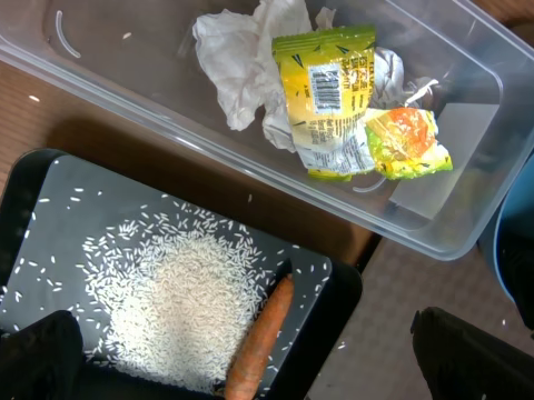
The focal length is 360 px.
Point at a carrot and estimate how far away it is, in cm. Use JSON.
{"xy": [258, 345], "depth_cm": 31.0}
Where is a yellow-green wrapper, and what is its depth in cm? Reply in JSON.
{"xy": [325, 93], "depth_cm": 21.7}
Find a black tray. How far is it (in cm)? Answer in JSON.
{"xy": [20, 211], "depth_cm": 26.3}
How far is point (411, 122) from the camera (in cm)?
24.7
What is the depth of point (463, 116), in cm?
27.1
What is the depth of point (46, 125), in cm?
26.1
